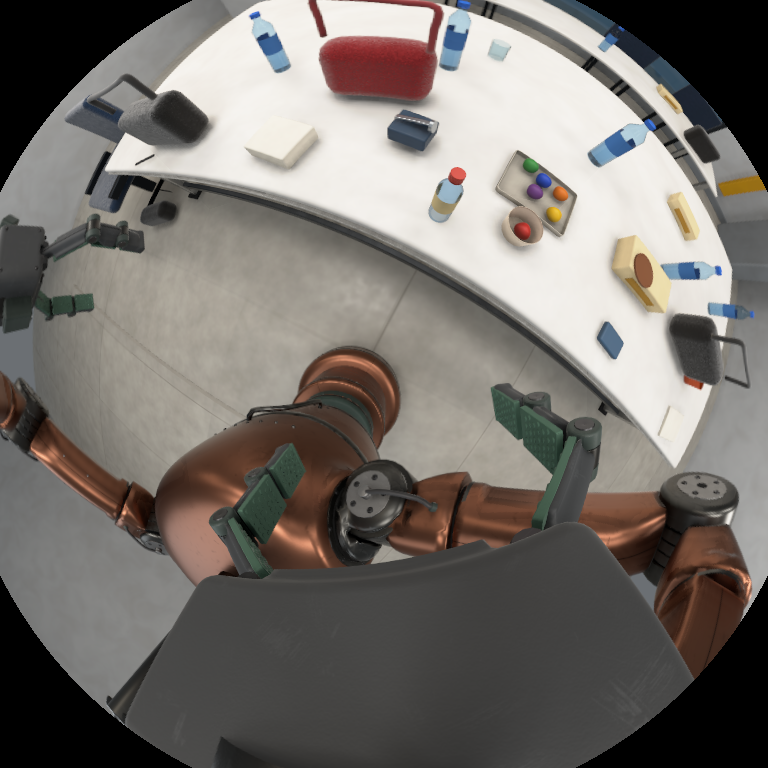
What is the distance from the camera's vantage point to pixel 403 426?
1.450 m

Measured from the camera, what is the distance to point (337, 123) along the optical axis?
44.3cm

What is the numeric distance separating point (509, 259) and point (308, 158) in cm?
58.6

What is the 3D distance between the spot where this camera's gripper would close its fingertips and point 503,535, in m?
0.151

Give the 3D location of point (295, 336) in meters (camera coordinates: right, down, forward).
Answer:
(-0.481, -0.258, 1.335)

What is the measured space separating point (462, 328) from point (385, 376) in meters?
0.498

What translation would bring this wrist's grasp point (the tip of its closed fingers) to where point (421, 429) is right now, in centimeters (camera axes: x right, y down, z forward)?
(20.8, 22.7, 128.6)

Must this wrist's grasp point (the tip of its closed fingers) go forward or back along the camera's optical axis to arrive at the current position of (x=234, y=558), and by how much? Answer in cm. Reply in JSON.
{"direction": "back", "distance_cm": 9.1}

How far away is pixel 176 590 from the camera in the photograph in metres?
1.625

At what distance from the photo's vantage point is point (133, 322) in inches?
51.74

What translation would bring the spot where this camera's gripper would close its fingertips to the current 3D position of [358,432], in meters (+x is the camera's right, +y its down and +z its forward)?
(-0.062, 0.074, 0.393)

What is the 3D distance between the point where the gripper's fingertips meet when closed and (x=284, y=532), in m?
0.193

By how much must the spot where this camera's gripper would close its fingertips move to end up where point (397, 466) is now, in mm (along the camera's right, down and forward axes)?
(11, 69, 139)

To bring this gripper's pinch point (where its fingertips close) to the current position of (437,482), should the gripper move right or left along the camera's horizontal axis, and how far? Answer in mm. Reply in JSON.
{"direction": "right", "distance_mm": 53}

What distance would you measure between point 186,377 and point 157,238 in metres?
1.096

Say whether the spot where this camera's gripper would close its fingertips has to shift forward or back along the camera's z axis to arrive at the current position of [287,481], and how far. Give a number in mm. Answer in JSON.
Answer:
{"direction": "back", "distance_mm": 20}

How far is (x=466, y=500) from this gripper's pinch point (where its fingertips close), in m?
0.136

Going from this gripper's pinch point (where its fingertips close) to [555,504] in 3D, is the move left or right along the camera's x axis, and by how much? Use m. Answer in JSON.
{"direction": "right", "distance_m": 0.043}

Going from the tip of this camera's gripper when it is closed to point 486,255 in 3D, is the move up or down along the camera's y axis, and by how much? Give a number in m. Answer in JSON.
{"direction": "up", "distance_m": 0.343}

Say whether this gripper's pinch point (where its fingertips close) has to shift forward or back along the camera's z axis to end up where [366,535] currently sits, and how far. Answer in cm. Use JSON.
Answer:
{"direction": "forward", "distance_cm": 9.4}
